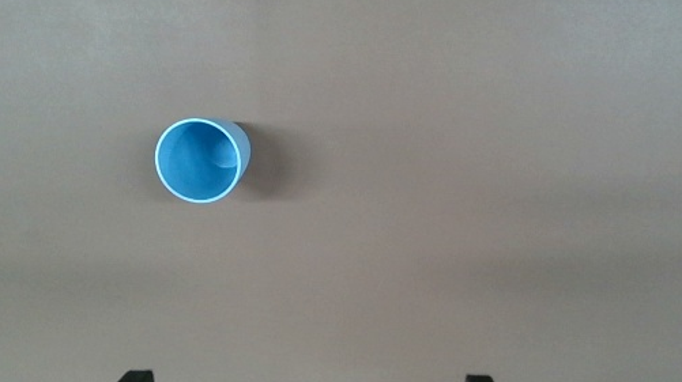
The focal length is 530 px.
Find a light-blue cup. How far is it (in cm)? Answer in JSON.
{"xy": [202, 154], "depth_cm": 57.3}
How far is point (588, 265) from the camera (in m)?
0.60
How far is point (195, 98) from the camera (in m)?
0.57
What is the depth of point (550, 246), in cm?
59.7
